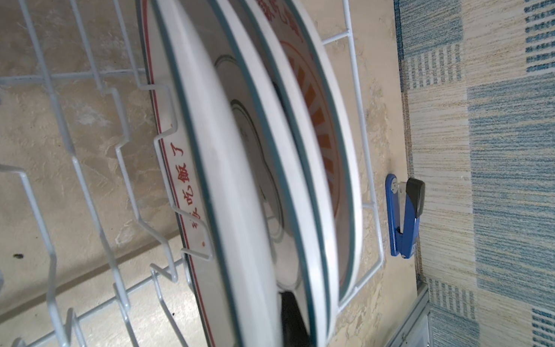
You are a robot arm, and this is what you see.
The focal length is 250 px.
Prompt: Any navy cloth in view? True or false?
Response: false

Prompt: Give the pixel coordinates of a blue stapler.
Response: [405, 218]

